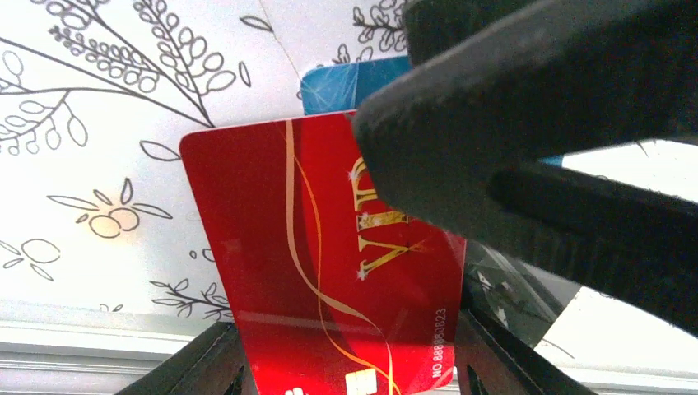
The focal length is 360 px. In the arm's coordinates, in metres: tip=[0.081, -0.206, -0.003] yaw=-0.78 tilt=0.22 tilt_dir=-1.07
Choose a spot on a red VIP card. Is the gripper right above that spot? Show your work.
Red VIP card: pixel (340, 271)
Spot straight below the gripper: (357, 325)
Offset right in the image: about -0.006 m
Offset up in the image: about 0.025 m
Image right, in the arm's axes = (cos(yaw), sin(yaw)) = (cos(-0.78), sin(-0.78)) = (0.711, -0.703)
Image up, in the arm's axes = (-sin(yaw), cos(yaw)) = (0.703, 0.711)
Move = offset right * image right + offset up * image up = -0.006 * (0.711, -0.703) + 0.025 * (0.703, 0.711) = (0.013, 0.022) m
Target = tip + move = (0.081, -0.206) + (0.013, 0.022) = (0.094, -0.184) m
Length of the move = sqrt(0.013^2 + 0.022^2) = 0.026 m
Lined up (within 0.02 m)? 0.026 >= 0.02, so no
